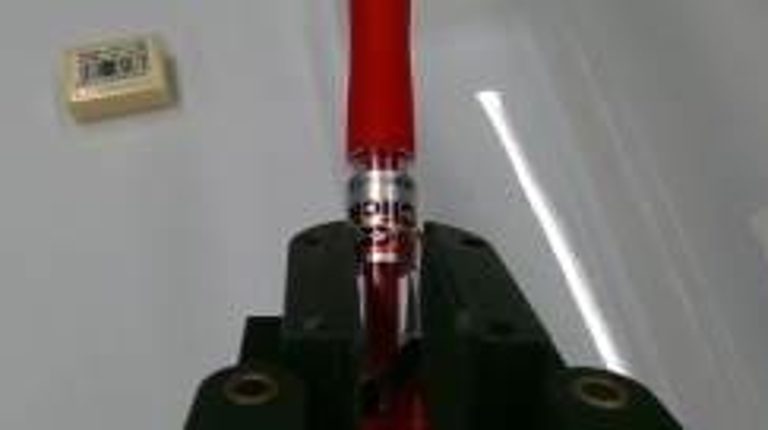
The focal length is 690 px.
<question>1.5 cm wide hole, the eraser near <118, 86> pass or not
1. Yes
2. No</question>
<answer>2. No</answer>
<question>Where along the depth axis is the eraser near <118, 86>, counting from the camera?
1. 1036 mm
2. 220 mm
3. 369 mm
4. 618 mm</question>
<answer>2. 220 mm</answer>
